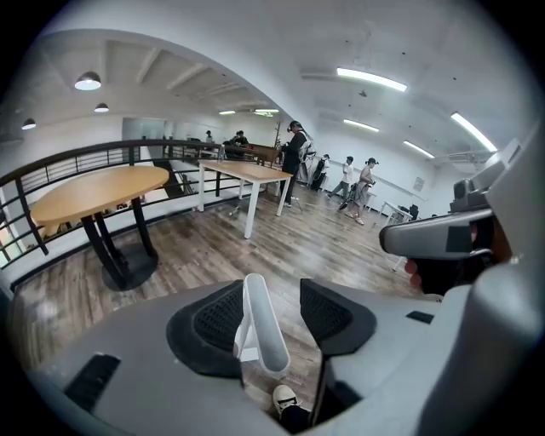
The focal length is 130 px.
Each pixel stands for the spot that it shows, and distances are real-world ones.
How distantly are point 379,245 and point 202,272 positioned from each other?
3040mm

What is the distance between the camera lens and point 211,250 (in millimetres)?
1204

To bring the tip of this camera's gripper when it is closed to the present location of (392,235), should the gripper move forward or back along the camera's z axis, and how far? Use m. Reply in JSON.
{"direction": "back", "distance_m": 0.024}

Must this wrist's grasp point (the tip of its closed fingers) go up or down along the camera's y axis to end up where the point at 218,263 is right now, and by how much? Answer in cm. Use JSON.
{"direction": "down", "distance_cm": 36.9}

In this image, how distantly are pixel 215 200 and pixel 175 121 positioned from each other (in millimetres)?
6744

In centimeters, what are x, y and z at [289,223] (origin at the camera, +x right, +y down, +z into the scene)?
(25.9, 9.6, 212.9)

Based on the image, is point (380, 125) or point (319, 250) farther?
point (380, 125)

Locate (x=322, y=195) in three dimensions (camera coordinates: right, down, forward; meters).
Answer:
(1.923, -0.885, 4.859)

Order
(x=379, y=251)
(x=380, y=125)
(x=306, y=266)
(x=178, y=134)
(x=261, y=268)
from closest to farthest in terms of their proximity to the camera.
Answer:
(x=261, y=268), (x=306, y=266), (x=379, y=251), (x=380, y=125), (x=178, y=134)

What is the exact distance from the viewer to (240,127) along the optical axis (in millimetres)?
6004

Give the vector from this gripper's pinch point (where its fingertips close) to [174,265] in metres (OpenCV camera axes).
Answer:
(-0.877, 0.363, 0.815)

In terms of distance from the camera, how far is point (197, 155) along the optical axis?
438.0cm

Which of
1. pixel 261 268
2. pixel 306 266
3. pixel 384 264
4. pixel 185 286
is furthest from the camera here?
pixel 384 264

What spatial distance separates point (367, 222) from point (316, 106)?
4.745 meters

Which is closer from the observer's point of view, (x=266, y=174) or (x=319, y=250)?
(x=266, y=174)

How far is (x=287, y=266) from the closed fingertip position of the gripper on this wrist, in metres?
1.252

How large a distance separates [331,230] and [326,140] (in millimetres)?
4913

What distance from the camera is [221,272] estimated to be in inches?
40.39

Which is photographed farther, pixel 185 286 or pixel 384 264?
pixel 384 264

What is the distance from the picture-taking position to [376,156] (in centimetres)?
434.7

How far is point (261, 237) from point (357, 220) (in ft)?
9.474

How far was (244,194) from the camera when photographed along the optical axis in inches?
105.99

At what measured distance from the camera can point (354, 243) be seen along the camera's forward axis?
2020 mm

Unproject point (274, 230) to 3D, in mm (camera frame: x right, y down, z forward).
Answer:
(15, 180, 1829)

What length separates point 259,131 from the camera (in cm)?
579.2

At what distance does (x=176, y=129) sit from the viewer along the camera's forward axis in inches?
198.91

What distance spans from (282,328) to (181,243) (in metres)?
1.203
